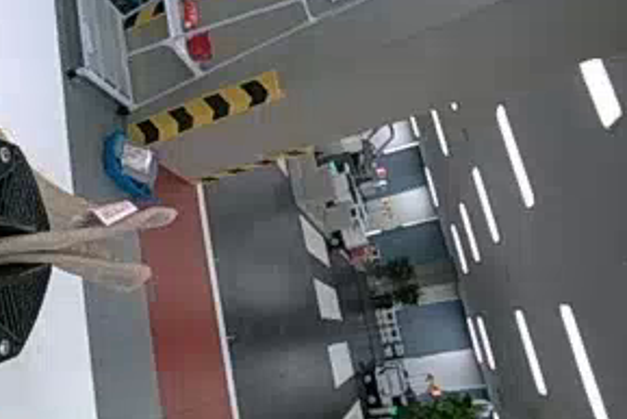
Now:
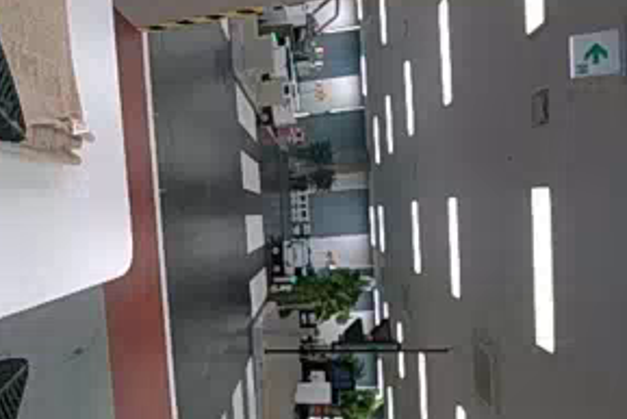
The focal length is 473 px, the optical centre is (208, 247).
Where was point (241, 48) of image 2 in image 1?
[301, 182]
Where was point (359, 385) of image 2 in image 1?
out of view
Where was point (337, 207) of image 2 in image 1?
[429, 322]
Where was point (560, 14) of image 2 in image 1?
out of view
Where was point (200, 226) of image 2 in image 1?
[277, 367]
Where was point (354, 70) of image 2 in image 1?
[421, 183]
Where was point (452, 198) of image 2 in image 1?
[564, 306]
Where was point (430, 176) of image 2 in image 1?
[532, 283]
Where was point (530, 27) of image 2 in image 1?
[607, 122]
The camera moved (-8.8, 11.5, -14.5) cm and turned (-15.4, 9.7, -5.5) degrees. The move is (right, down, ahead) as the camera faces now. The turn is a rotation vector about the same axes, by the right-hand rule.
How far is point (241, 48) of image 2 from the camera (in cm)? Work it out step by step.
Same point in image 1: (301, 182)
Lens distortion: small
Corrected for the turn = (301, 182) rotated by (15.4, -9.7, 5.5) degrees = (236, 53)
Parallax in x = 236 − 241 = -5 px, too small to triangulate
Depth ≈ 652.4 cm
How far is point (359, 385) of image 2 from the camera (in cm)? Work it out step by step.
Same point in image 1: out of view, so can't triangulate
Depth ≈ 1240.3 cm
